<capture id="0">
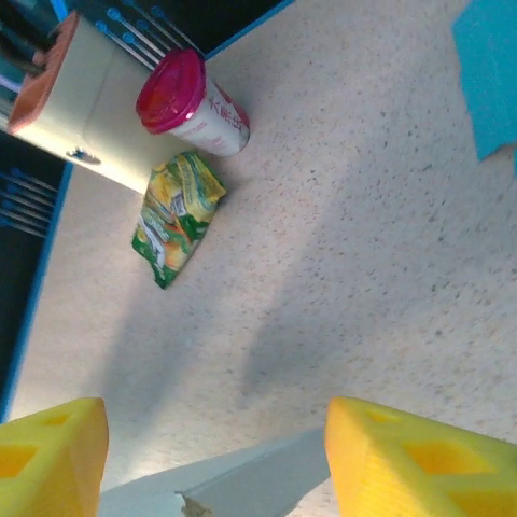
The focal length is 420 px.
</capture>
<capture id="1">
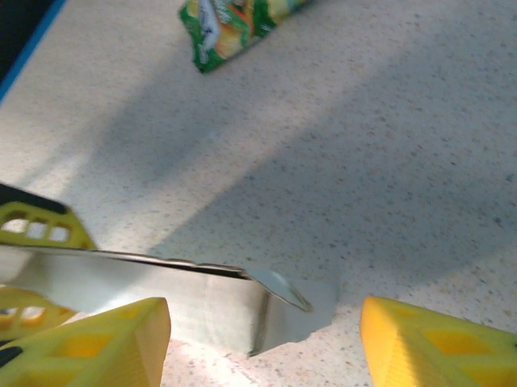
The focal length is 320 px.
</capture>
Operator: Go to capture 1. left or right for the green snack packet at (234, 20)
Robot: left
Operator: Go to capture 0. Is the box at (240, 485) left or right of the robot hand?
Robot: right
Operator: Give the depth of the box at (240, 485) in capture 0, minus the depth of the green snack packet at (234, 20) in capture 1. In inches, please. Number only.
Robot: -5.2
